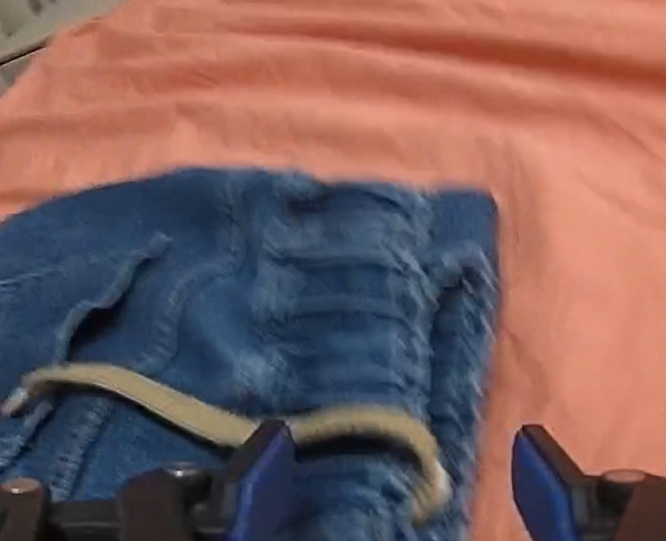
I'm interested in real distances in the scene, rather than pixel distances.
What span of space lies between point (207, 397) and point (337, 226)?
7.4 centimetres

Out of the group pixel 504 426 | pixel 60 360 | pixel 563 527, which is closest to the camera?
pixel 563 527

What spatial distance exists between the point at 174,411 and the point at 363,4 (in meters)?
0.361

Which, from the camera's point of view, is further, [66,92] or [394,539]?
[66,92]

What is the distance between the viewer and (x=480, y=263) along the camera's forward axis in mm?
247

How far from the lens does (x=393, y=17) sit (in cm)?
44.5

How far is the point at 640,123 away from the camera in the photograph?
309mm

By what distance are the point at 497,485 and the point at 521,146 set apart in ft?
0.563

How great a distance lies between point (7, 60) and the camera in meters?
1.342

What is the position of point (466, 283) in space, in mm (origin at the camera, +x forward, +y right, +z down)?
(242, 44, 4)

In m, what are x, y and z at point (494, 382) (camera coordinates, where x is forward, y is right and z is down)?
(0.238, 0.053, 0.037)

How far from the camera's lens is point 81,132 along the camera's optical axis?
502 mm

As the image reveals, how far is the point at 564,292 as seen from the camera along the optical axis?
25.5cm

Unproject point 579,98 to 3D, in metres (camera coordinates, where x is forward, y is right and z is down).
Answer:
(0.333, 0.117, -0.082)

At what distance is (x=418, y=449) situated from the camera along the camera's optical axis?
0.619 feet

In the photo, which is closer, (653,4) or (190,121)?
(653,4)

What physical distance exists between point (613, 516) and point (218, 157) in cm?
35.6

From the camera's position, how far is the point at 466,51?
0.396 m

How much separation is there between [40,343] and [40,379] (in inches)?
1.72

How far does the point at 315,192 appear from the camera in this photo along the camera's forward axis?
267 mm

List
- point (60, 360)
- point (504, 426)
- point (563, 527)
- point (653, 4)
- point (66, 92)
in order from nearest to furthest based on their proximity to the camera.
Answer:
point (563, 527), point (504, 426), point (60, 360), point (653, 4), point (66, 92)

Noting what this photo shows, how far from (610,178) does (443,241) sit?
0.090 metres
